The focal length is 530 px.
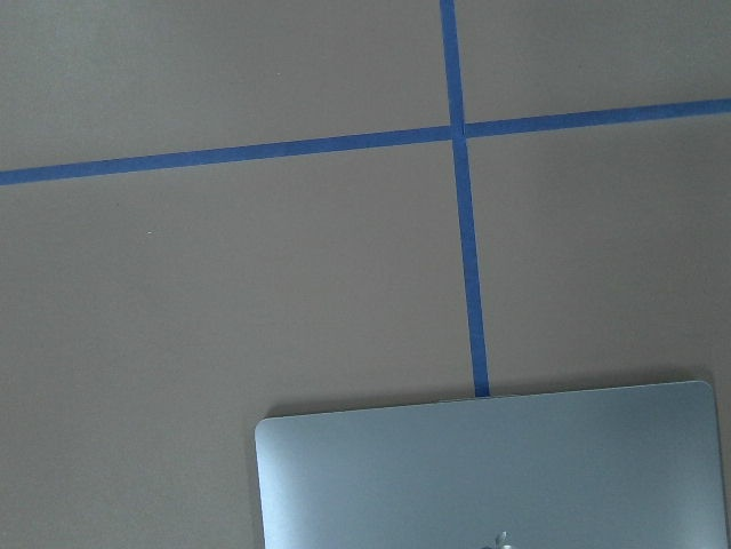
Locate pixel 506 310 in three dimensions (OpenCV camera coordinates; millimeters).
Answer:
(98, 23, 368)

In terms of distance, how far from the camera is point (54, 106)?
0.384m

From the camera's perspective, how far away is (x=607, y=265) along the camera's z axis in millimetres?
365

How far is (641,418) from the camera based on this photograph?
359 millimetres

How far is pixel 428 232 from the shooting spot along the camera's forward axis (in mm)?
371

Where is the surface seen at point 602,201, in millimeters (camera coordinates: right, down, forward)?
(163, -52, 365)

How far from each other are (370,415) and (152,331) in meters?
0.167

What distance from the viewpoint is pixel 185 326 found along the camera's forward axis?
37.9 cm

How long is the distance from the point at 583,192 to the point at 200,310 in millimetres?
281

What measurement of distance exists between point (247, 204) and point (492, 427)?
23.1cm

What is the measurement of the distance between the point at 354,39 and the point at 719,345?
0.329 meters

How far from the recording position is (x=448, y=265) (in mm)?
370

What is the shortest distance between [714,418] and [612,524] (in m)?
0.099

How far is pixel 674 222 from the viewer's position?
363 millimetres

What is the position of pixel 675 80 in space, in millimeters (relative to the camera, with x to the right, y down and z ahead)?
(213, -135, 363)

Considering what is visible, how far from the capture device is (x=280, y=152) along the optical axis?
37.6 cm

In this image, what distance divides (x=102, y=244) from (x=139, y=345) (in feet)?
0.257

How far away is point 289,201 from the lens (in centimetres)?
37.6
